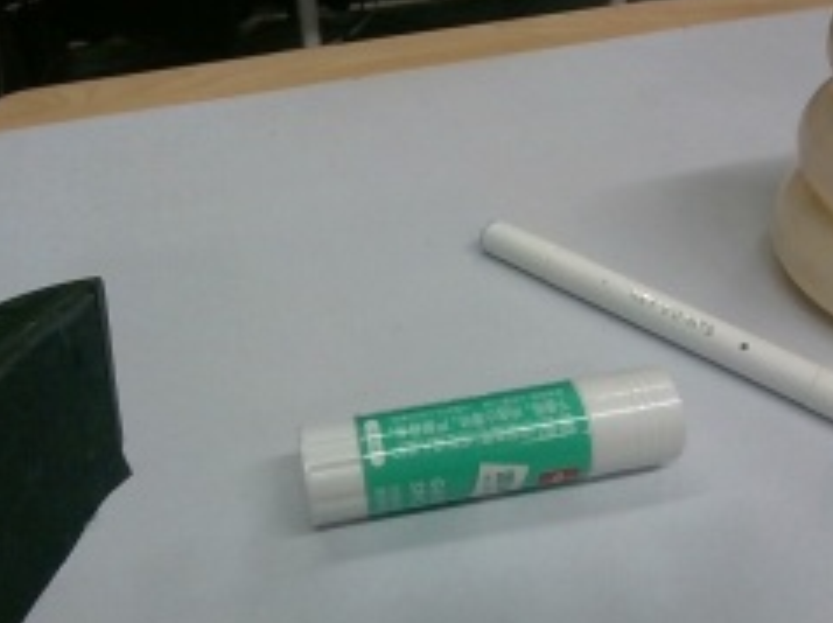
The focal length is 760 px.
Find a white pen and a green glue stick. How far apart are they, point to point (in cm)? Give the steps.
White pen: pixel (831, 393), depth ≈ 21.2 cm
Green glue stick: pixel (572, 428), depth ≈ 18.8 cm
Offset in the image plane ≈ 7.8 cm
Depth offset = 21.2 − 18.8 = 2.4 cm
Straight-line distance = √(offset in the image plane² + depth offset²) = √(7.8² + 2.4²) = 8.2 cm
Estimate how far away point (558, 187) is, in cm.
31.6
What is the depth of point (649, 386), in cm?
19.5
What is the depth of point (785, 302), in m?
0.257
